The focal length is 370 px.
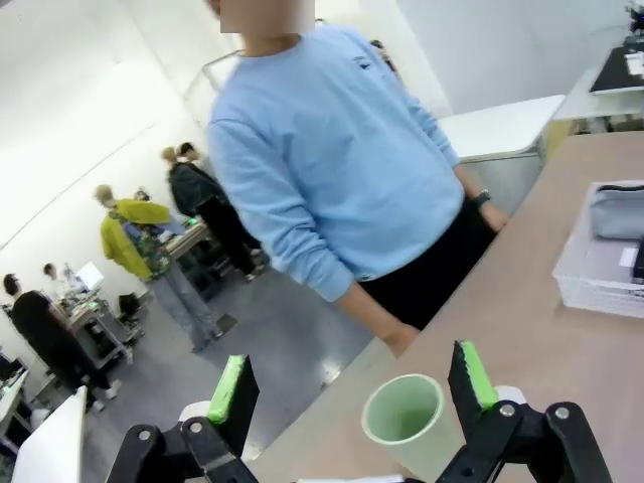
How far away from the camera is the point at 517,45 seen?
2.534 m

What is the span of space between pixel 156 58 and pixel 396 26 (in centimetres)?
380.1

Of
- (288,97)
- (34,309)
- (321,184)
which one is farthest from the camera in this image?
(34,309)

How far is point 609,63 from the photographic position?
4.769 ft

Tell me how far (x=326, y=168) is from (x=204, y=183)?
280.8cm

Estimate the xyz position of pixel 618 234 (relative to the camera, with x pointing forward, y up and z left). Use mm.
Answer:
(513, 22, -543)

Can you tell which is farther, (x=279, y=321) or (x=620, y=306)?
(x=279, y=321)

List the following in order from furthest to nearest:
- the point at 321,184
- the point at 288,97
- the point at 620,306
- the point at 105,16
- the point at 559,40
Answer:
the point at 105,16
the point at 559,40
the point at 321,184
the point at 288,97
the point at 620,306

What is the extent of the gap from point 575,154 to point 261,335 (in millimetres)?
2330

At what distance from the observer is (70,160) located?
3695 millimetres

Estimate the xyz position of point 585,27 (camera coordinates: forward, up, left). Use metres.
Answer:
(2.145, 1.912, -2.287)

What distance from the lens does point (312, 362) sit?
205.6cm

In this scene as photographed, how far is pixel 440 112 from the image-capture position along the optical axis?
1.854 meters

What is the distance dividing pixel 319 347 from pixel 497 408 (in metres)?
2.136

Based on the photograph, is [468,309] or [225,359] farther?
[225,359]

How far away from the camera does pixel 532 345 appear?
480 mm

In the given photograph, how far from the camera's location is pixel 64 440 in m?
1.020

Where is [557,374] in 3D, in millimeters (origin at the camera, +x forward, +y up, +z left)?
(413, -178, -328)

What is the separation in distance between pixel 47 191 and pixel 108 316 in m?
1.765

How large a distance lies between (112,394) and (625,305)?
155.19 inches

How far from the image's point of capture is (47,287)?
3685mm

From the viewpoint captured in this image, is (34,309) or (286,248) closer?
(286,248)

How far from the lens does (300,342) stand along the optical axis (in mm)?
2288
